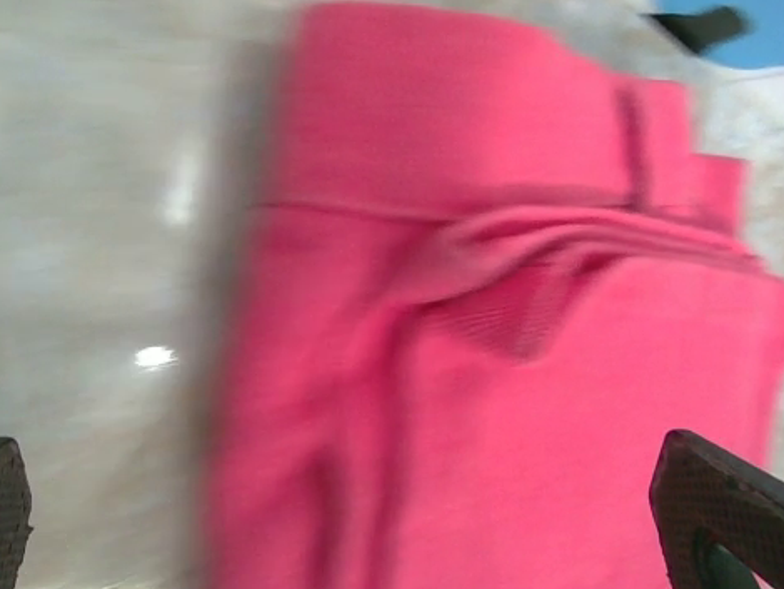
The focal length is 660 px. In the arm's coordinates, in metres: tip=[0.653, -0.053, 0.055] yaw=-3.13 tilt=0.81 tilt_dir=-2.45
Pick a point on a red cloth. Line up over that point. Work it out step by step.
Red cloth: pixel (504, 286)
Spot straight below the gripper: (219, 421)
Offset right in the image ≈ 0.061 m
Offset up in the image ≈ 0.024 m
Image right, in the arm's axes = (cos(yaw), sin(yaw)) = (cos(-3.13), sin(-3.13)) = (-1.000, -0.012)
Image up, in the arm's axes = (-sin(yaw), cos(yaw)) = (0.012, -1.000)
Move = offset right · image right + offset up · image up = 0.061 · (-1.000, -0.012) + 0.024 · (0.012, -1.000) = (-0.061, -0.025) m
Goal = tip + move = (0.653, -0.053) + (-0.061, -0.025) = (0.592, -0.078) m
Length of the move = √((-0.061)² + (-0.025)²) = 0.066 m
Already lined up (within 0.02 m)? 0.066 ≥ 0.02, so no
